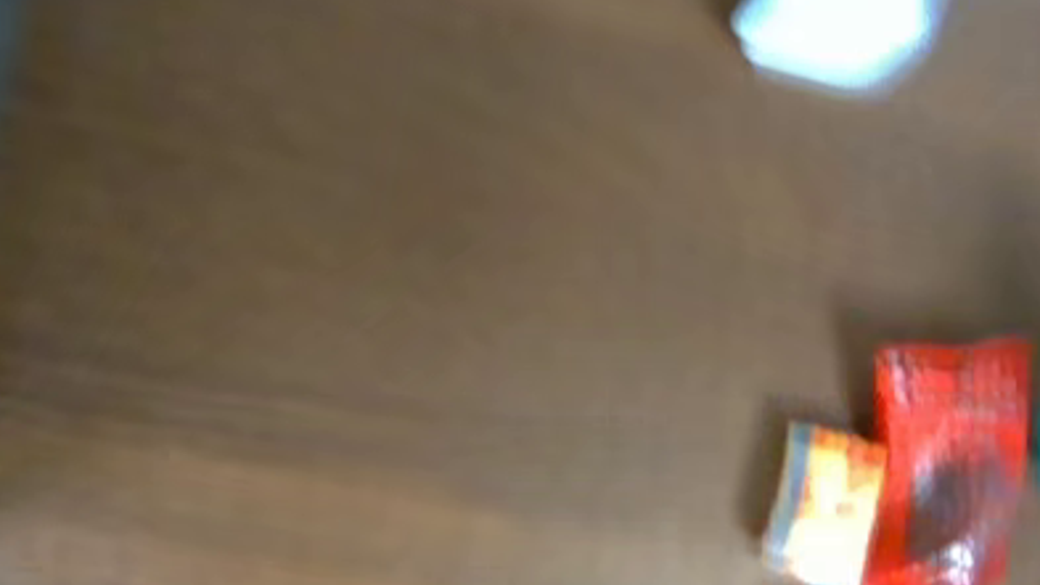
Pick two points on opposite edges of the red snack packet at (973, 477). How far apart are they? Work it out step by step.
Real span ≈ 7.9 cm
Edge pixels: (888, 472), (1022, 481)
Apparent span = √((1022 − 888)² + (481 − 472)²) = 134 px
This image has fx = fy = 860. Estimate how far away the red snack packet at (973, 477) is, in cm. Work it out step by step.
Distance from the camera = focal length × real span ÷ apparent span = 860 × 7.9 ÷ 134 = 50.7 cm
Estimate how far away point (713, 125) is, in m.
0.51
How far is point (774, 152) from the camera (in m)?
0.51
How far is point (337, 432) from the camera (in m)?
0.45
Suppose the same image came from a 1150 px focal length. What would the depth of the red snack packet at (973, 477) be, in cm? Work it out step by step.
Distance from the camera = focal length × real span ÷ apparent span = 1150 × 7.9 ÷ 134 = 67.8 cm
